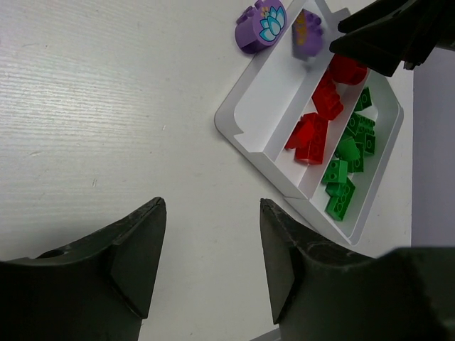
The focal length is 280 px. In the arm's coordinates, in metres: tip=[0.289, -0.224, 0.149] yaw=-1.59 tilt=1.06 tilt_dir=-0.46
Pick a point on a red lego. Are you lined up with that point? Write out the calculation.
Red lego: at (325, 97)
Where the gripper would land if lowered straight down: (128, 194)
Error right in the image ≈ 0.260 m
Error up in the image ≈ 0.130 m
Image right, in the arm's axes = (cos(yaw), sin(yaw)) = (cos(-1.59), sin(-1.59)) = (-0.019, -1.000)
Image up, in the arm's axes = (-sin(yaw), cos(yaw)) = (1.000, -0.019)
Move = error right × image right + error up × image up = 0.260 × (-0.019, -1.000) + 0.130 × (1.000, -0.019) = (0.125, -0.262) m
Target = tip + move = (0.289, -0.224) + (0.125, -0.262) = (0.414, -0.486) m
Distance to move = √(0.125² + (-0.262)²) = 0.290 m
Lined up (within 0.02 m)? 0.290 ≥ 0.02, so no
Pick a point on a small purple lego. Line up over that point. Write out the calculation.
Small purple lego: at (307, 30)
Where the gripper would land if lowered straight down: (128, 194)
Error right in the image ≈ 0.216 m
Error up in the image ≈ 0.210 m
Image right, in the arm's axes = (cos(yaw), sin(yaw)) = (cos(-1.59), sin(-1.59)) = (-0.019, -1.000)
Image up, in the arm's axes = (-sin(yaw), cos(yaw)) = (1.000, -0.019)
Move = error right × image right + error up × image up = 0.216 × (-0.019, -1.000) + 0.210 × (1.000, -0.019) = (0.206, -0.220) m
Target = tip + move = (0.289, -0.224) + (0.206, -0.220) = (0.495, -0.444) m
Distance to move = √(0.206² + (-0.220)²) = 0.301 m
Already lined up (within 0.02 m)? 0.301 ≥ 0.02, so no
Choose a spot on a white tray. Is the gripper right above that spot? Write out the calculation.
White tray: at (258, 116)
Where the gripper would land if lowered straight down: (128, 194)
Error right in the image ≈ 0.154 m
Error up in the image ≈ 0.092 m
Image right, in the arm's axes = (cos(yaw), sin(yaw)) = (cos(-1.59), sin(-1.59)) = (-0.019, -1.000)
Image up, in the arm's axes = (-sin(yaw), cos(yaw)) = (1.000, -0.019)
Move = error right × image right + error up × image up = 0.154 × (-0.019, -1.000) + 0.092 × (1.000, -0.019) = (0.089, -0.156) m
Target = tip + move = (0.289, -0.224) + (0.089, -0.156) = (0.378, -0.380) m
Distance to move = √(0.089² + (-0.156)²) = 0.180 m
Lined up (within 0.02 m)? 0.180 ≥ 0.02, so no
